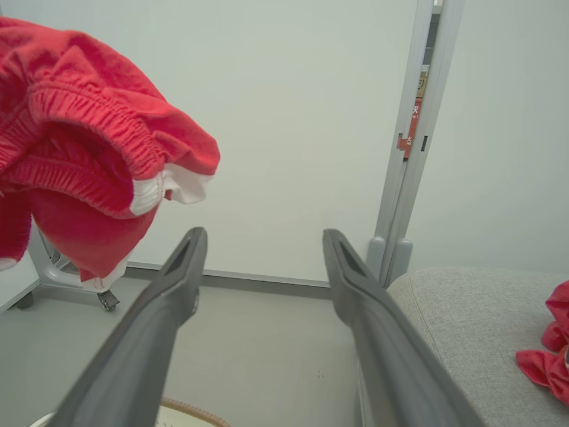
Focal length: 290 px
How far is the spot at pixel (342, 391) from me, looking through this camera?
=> That's 625 millimetres.
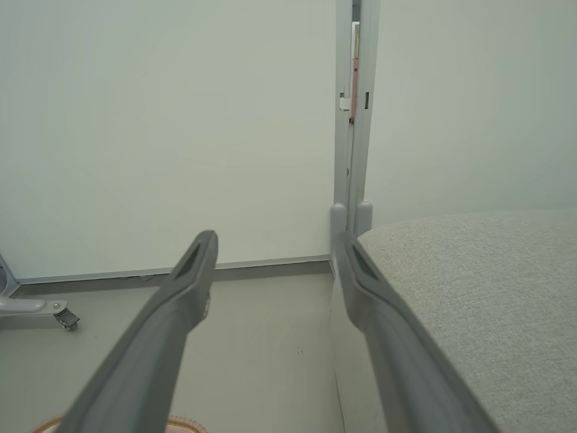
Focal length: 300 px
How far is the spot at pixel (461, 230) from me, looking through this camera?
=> That's 413 millimetres.
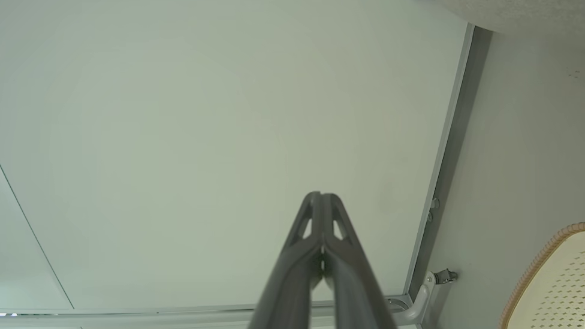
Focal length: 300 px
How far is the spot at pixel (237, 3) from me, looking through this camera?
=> That's 641 millimetres.
